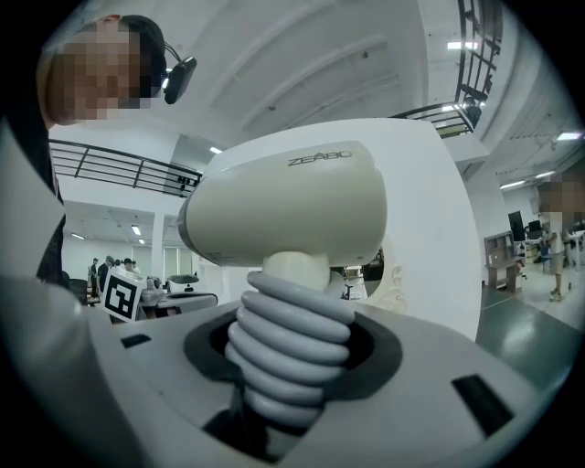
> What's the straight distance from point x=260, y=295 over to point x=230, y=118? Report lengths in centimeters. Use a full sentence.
Between point x=260, y=295 and point x=230, y=118, the distance is 549.8 cm.
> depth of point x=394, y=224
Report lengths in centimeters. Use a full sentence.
Relative to the camera, point x=394, y=224 sits at a depth of 67.0 cm.
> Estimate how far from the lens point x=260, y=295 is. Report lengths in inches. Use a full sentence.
Seen from the camera, point x=260, y=295 lies at a depth of 2.8 in.
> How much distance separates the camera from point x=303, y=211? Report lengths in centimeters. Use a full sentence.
Relative to the camera, point x=303, y=211 sits at a depth of 7.3 cm.
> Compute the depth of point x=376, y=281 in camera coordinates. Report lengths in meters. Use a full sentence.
Point x=376, y=281 has a depth from the camera of 0.720 m.
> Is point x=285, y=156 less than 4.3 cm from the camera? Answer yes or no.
No
